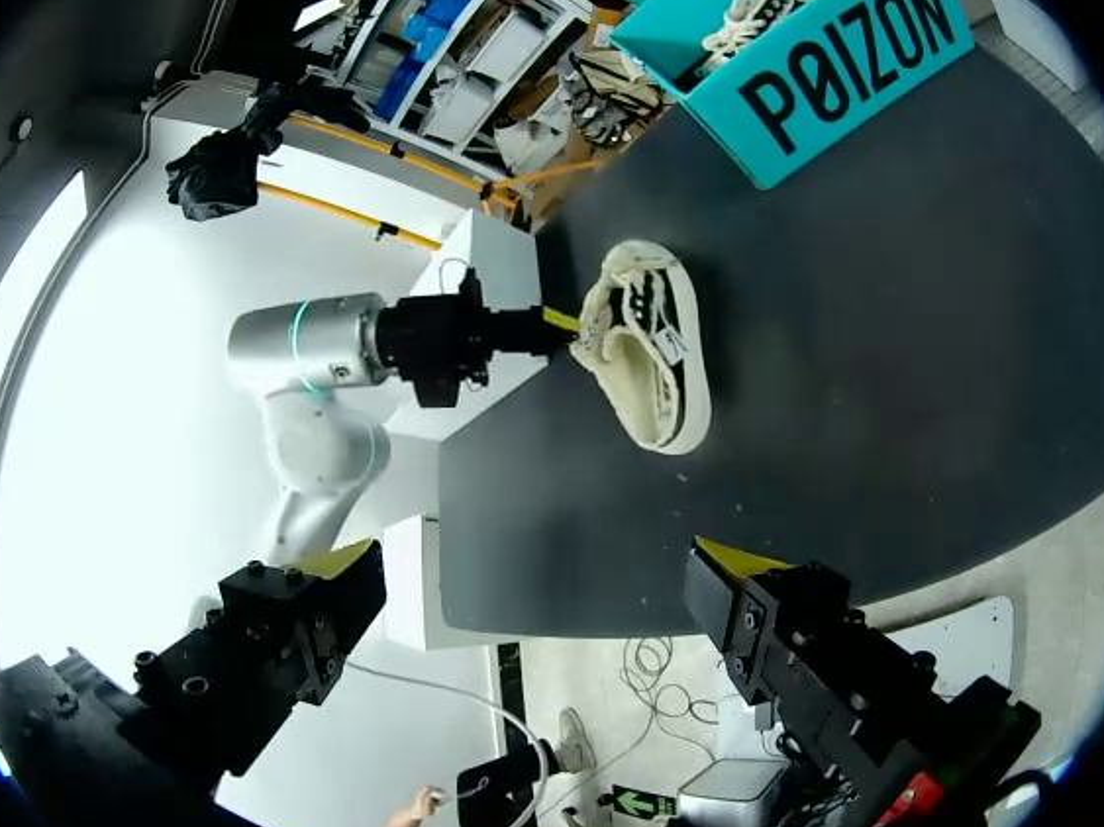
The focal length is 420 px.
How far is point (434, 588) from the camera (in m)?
1.18
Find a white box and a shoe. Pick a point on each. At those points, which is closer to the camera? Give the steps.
White box: at (499, 63), depth ≈ 158.4 cm
Shoe: at (638, 340), depth ≈ 37.5 cm
Depths: 37.5 < 158.4
Closer to the camera: shoe
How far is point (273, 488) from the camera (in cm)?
131.0
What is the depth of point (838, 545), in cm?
24.9
